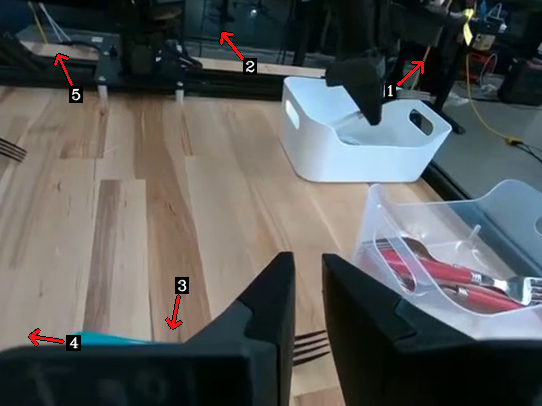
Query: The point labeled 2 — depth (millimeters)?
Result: 3386
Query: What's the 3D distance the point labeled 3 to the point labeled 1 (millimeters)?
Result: 3192
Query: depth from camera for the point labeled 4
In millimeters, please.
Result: 244
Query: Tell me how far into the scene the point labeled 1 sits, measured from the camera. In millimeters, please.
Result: 2923
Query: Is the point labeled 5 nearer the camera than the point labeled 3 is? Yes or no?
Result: No.
